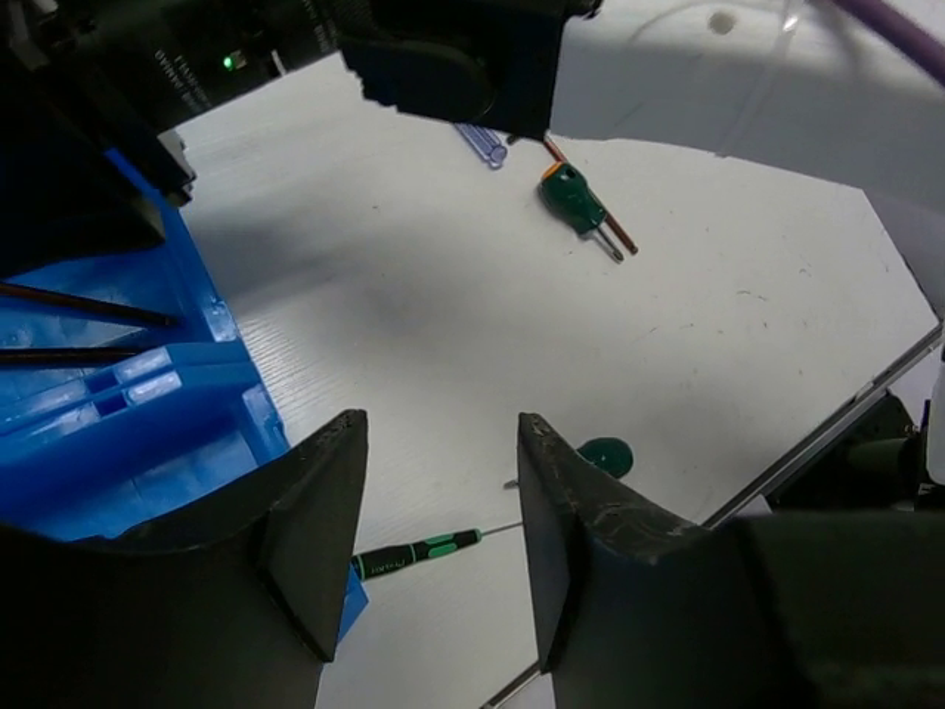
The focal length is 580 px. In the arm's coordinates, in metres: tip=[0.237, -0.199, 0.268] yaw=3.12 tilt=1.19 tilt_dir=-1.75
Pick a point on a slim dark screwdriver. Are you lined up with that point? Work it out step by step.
Slim dark screwdriver: at (414, 557)
Where the gripper would land, going straight down: (316, 485)
Gap right in the image ≈ 0.065 m
Gap up in the image ≈ -0.046 m
Image right, in the arm's axes = (cos(yaw), sin(yaw)) = (cos(3.12), sin(3.12)) = (-1.000, 0.022)
Image up, in the arm's axes = (-sin(yaw), cos(yaw)) = (-0.022, -1.000)
Move = gap right × image right + gap up × image up = 0.065 × (-1.000, 0.022) + (-0.046) × (-0.022, -1.000) = (-0.064, 0.047) m
Target = tip + move = (0.237, -0.199) + (-0.064, 0.047) = (0.173, -0.152) m
Length of the move = √((-0.064)² + 0.047²) = 0.079 m
Lined up (within 0.02 m)? 0.079 ≥ 0.02, so no
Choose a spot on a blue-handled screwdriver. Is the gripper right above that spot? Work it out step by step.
Blue-handled screwdriver: at (485, 142)
Where the gripper would land, going straight down: (316, 485)
Gap right in the image ≈ 0.113 m
Gap up in the image ≈ 0.275 m
Image right, in the arm's axes = (cos(yaw), sin(yaw)) = (cos(3.12), sin(3.12)) = (-1.000, 0.022)
Image up, in the arm's axes = (-sin(yaw), cos(yaw)) = (-0.022, -1.000)
Move = gap right × image right + gap up × image up = 0.113 × (-1.000, 0.022) + 0.275 × (-0.022, -1.000) = (-0.119, -0.273) m
Target = tip + move = (0.237, -0.199) + (-0.119, -0.273) = (0.118, -0.472) m
Length of the move = √((-0.119)² + (-0.273)²) = 0.298 m
Lined up (within 0.02 m)? 0.298 ≥ 0.02, so no
